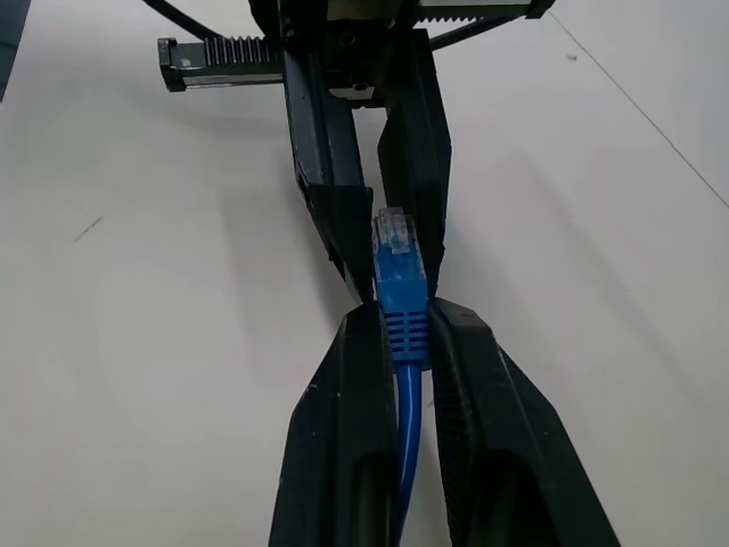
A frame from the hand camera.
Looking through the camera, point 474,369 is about 7cm away.
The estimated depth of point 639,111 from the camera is 30cm.
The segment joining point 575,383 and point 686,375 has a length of 6cm.
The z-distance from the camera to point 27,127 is 21cm.
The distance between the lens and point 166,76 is 13cm.
